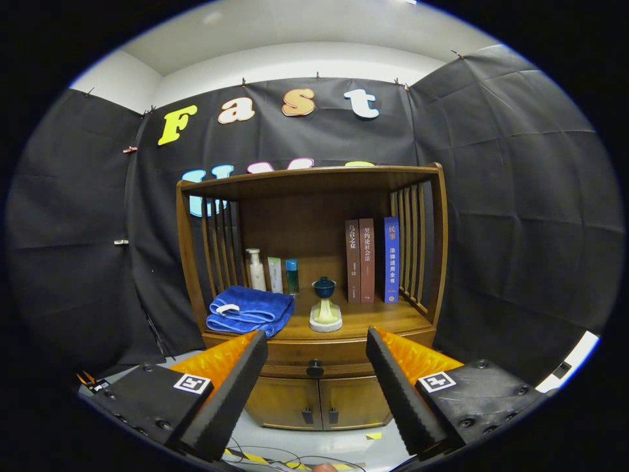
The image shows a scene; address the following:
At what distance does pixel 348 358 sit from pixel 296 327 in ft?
0.477

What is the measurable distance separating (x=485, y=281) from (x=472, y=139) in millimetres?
763

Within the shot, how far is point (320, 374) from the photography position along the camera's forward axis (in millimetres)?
339

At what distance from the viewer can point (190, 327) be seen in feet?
3.556

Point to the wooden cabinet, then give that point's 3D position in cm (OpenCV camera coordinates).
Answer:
(312, 393), at (-0.6, 41.5, 36.5)

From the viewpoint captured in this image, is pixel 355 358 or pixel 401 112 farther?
pixel 401 112

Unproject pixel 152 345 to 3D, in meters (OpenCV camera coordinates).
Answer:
(-1.079, 0.808, 0.914)

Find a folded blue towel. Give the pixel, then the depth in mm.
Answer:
(250, 310), 438 mm

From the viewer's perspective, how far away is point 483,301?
0.678m

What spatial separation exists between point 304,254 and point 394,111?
1.274 metres

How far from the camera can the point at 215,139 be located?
109.2 cm

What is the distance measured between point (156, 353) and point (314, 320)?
1.341 m

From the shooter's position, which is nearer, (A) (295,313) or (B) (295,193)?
(A) (295,313)

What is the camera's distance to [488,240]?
0.679 m

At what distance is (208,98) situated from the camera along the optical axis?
1.117 m

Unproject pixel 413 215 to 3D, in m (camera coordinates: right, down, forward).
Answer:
(0.257, -0.064, 0.519)

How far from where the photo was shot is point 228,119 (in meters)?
1.120

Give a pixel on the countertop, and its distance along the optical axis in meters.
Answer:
(365, 318), 0.472 meters

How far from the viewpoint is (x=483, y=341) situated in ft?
2.055

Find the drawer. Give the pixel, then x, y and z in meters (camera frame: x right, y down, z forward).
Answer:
(319, 354), at (0.009, 0.276, 0.376)

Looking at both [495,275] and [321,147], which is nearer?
[495,275]
